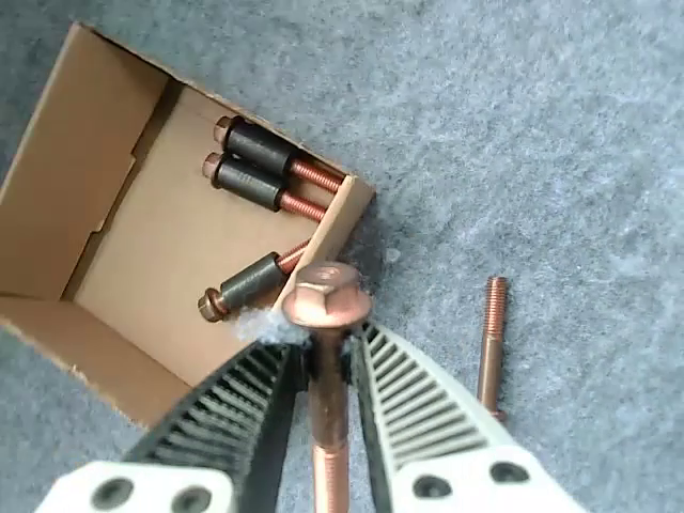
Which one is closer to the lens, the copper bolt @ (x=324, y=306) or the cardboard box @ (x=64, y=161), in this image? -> the copper bolt
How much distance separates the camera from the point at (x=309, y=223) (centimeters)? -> 25.4 cm
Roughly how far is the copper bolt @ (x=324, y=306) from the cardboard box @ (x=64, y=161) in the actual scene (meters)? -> 0.199 m
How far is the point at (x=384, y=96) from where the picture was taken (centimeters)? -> 24.3 cm
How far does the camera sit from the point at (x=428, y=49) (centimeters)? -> 23.7 cm
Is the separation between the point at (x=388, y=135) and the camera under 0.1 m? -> no
